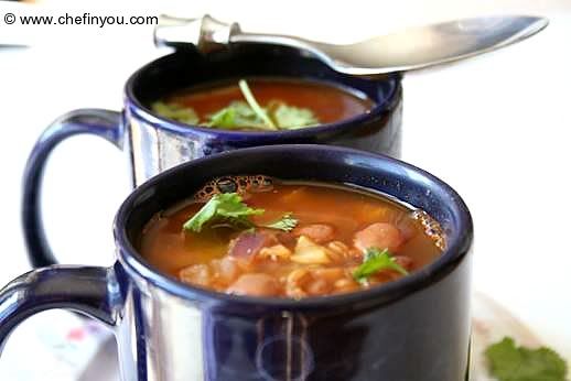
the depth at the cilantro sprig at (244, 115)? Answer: roughly 0.505 m
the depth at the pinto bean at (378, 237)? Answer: roughly 0.384 m
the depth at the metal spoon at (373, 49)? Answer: roughly 0.503 m
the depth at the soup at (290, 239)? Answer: roughly 0.386 m
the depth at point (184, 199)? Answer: roughly 0.407 m
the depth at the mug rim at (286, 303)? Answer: roughly 0.344 m
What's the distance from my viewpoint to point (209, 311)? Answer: roughly 0.348 m
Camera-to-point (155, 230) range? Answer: roughly 0.395 m
